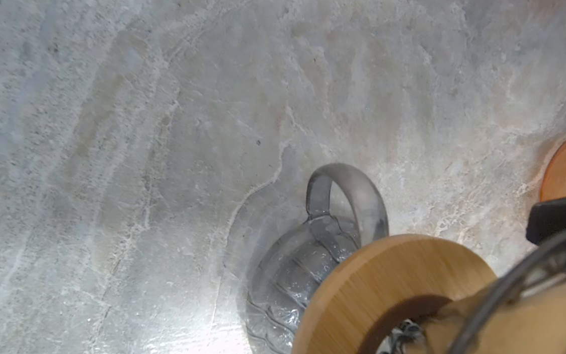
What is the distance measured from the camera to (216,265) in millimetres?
207

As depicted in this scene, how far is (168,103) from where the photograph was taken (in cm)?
20.3

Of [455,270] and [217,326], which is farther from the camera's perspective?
[217,326]

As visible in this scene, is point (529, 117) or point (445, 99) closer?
point (445, 99)

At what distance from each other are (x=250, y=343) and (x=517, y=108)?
27.1 centimetres

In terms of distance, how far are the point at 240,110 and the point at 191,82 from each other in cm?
3.0

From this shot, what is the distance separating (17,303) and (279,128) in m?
0.169

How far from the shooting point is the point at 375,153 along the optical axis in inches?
9.38

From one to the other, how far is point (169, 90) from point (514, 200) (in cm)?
27.7

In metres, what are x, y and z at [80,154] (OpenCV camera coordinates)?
(-0.107, -0.010, 0.191)

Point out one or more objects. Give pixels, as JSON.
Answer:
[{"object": "carafe", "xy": [291, 285]}]

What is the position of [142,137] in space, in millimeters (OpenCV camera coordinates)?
(-77, -19, 199)

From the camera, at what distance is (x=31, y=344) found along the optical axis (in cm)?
18.0

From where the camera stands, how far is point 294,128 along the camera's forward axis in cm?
22.3

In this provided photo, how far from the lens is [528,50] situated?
27.7 centimetres

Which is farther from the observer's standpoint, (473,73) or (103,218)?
(473,73)

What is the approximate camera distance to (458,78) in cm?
25.9

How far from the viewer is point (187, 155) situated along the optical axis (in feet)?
0.673
